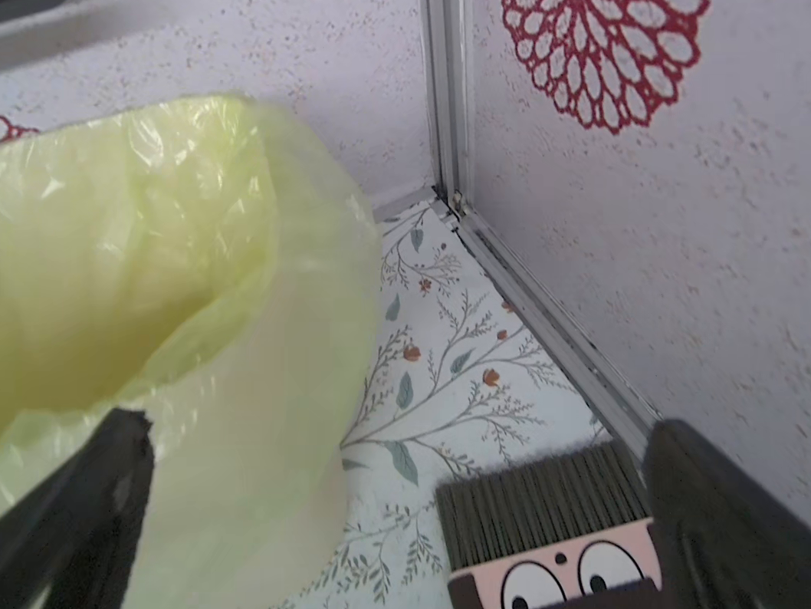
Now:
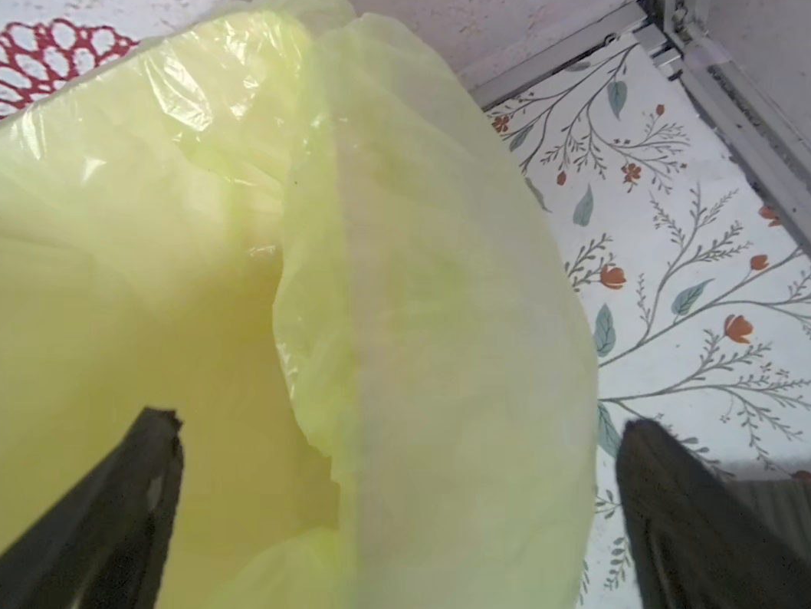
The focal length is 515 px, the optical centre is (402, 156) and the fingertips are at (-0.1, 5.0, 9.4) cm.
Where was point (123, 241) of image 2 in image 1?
[35, 269]
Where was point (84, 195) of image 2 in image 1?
[33, 211]
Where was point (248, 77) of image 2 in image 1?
[190, 141]
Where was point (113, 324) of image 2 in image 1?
out of view
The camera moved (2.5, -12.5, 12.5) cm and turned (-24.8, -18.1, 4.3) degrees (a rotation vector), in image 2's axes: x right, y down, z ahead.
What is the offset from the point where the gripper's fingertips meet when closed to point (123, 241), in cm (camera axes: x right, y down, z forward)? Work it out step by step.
Match in image 1: (35, 269)
Lens distortion: small
Corrected for the turn = (35, 269) rotated by (24.8, 18.1, -4.3) degrees = (244, 59)
Parallax in y = 59 - 241 = -182 px
Pixels from centre = 59 - 156 = -97 px
Depth = (focal length * move down - pixels from centre * move ahead) / parallax = (515 * (-12.5) - (-97) * 12.5) / (-182) = (-6437.5 - (-1212.5)) / (-182) = -5225 / (-182) = 28.7 cm
Right of the camera ~ -15.6 cm
Down from the camera ~ 4.4 cm
From the fingertips = (right, down, depth) - fingertips = (-15.6, 4.4, 28.7) - (-0.1, 5.0, 9.4) = (-15.5, -0.6, 19.3) cm
Between the fingers? no
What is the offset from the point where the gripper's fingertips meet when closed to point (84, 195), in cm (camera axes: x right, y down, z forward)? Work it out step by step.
Match in image 1: (33, 211)
Lens distortion: small
Corrected for the turn = (33, 211) rotated by (24.8, 18.1, -4.3) degrees = (229, 9)
Parallax in y = 9 - 195 = -186 px
Pixels from centre = 9 - 156 = -147 px
Depth = (focal length * move down - pixels from centre * move ahead) / parallax = (515 * (-12.5) - (-147) * 12.5) / (-186) = (-6437.5 - (-1837.5)) / (-186) = -4600 / (-186) = 24.7 cm
Right of the camera ~ -15.3 cm
Down from the camera ~ 1.7 cm
From the fingertips = (right, down, depth) - fingertips = (-15.3, 1.7, 24.7) - (-0.1, 5.0, 9.4) = (-15.2, -3.3, 15.3) cm
Between the fingers? no
